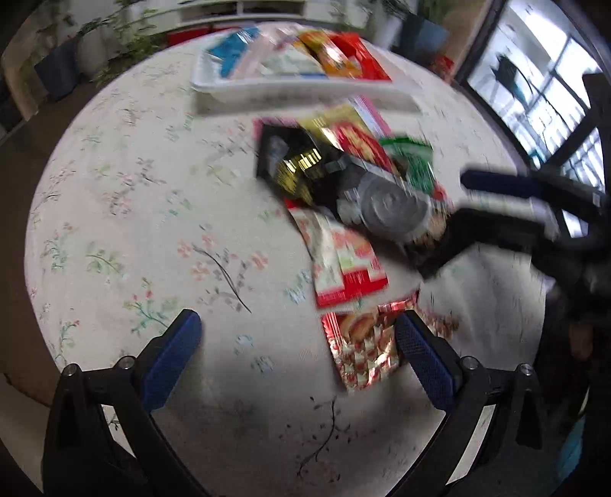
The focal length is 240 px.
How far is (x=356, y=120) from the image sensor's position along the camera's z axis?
0.171 m

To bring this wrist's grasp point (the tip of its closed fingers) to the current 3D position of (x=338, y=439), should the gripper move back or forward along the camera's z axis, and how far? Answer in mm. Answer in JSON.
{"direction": "back", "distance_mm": 22}

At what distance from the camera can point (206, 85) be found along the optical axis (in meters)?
0.173

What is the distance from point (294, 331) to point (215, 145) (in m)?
0.167

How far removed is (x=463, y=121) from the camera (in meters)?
0.290

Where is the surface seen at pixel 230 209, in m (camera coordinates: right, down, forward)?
(-0.050, -0.026, 0.165)

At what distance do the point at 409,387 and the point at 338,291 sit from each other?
0.086 metres

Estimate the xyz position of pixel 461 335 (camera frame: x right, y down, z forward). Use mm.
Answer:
(128, 71, 144)

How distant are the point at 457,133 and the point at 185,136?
361mm

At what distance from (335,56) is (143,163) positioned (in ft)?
0.831

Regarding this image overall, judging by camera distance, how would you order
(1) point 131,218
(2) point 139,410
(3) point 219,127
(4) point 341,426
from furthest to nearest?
(3) point 219,127
(1) point 131,218
(4) point 341,426
(2) point 139,410

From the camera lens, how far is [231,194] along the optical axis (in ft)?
0.559

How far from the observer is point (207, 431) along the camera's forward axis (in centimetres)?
10.1

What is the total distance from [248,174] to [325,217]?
0.245ft

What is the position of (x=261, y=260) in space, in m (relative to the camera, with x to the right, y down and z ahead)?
(-0.025, 0.010, 0.152)

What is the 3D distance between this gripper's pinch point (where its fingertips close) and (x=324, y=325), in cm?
2.1

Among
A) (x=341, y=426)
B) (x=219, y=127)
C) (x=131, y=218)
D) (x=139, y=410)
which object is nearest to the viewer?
(x=139, y=410)

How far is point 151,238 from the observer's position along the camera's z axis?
148 mm

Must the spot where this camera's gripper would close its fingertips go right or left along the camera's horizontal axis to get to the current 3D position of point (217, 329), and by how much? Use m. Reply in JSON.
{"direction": "left", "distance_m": 0.049}

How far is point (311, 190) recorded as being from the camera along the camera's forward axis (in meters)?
0.145

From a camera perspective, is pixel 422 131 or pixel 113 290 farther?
pixel 422 131

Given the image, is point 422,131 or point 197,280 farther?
point 422,131

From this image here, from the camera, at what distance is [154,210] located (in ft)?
0.515

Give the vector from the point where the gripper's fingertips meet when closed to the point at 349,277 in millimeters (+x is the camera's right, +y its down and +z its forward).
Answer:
(31, -15, 12)

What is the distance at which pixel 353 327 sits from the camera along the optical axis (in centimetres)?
12.8

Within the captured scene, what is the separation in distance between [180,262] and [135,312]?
0.156 feet

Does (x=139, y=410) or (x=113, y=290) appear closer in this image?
(x=139, y=410)
